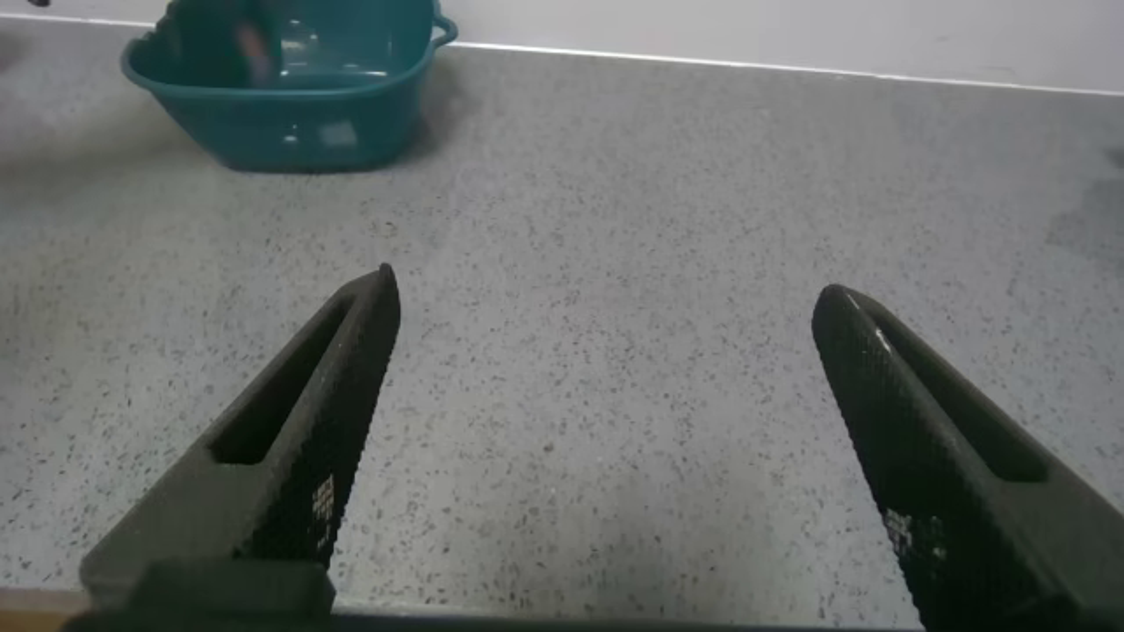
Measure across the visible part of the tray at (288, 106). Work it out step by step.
Actual size ≈ 17.2 cm
Edge pixels: (139, 86), (420, 86)
Size in pixels = 420 - 139 = 281 px
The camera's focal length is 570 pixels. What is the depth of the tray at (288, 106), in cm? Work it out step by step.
Distance = focal length * actual size / size in pixels = 570 * 17.2 / 281 = 34.9 cm
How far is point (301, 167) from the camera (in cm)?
42.5
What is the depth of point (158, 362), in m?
0.309
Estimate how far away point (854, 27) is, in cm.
54.4
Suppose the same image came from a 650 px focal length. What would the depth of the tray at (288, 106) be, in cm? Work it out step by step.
Distance = focal length * actual size / size in pixels = 650 * 17.2 / 281 = 39.8 cm
